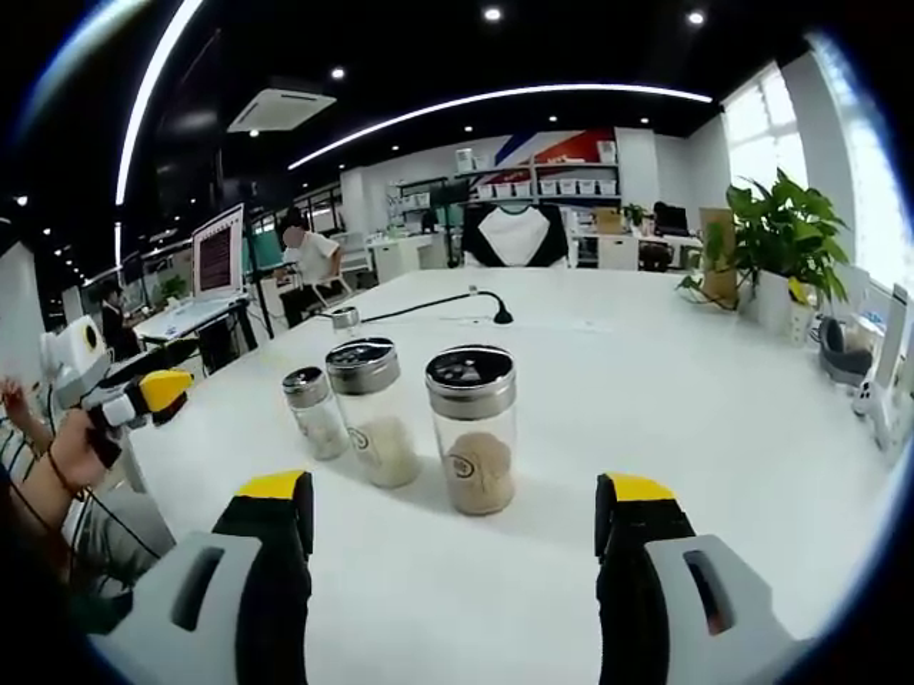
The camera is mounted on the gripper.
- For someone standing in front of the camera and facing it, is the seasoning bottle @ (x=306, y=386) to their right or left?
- right
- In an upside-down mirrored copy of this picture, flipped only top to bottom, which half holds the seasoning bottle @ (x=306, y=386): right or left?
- left
